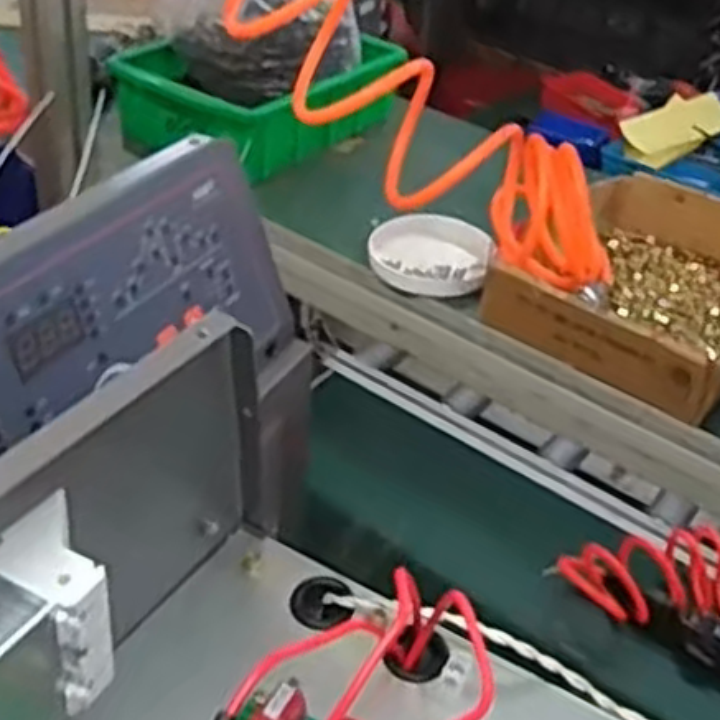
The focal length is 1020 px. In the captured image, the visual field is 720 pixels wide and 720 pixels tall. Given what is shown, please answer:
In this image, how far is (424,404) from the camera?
1.353m

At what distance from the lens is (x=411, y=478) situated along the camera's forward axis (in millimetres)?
1201

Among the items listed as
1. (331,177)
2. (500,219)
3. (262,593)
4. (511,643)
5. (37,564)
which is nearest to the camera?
(37,564)

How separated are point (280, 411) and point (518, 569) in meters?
0.567

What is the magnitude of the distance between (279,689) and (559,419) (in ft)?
1.245

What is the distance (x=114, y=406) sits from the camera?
371 millimetres

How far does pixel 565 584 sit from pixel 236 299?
0.618 metres

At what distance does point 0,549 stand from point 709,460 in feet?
1.515

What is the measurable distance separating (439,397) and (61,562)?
3.473ft

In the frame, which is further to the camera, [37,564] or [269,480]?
[269,480]

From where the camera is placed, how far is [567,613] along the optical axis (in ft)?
3.543

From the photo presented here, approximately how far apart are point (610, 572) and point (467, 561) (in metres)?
0.167

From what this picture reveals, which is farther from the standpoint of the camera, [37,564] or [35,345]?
[35,345]

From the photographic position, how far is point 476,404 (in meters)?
1.363

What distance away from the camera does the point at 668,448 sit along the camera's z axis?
26.85 inches

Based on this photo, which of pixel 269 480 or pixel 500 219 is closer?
pixel 269 480

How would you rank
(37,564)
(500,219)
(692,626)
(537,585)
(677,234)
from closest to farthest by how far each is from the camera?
1. (37,564)
2. (500,219)
3. (677,234)
4. (692,626)
5. (537,585)

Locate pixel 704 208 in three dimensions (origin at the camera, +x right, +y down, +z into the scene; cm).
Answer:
(28.6, -12.5, 81.9)

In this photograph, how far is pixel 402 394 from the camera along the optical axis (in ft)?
4.442

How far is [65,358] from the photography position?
0.496 metres

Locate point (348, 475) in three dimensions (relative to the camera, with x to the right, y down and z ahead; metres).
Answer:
(-0.011, 0.128, 1.171)

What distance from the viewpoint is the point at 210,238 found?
1.900ft

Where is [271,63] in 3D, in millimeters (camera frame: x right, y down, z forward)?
(-79, -264, 894)
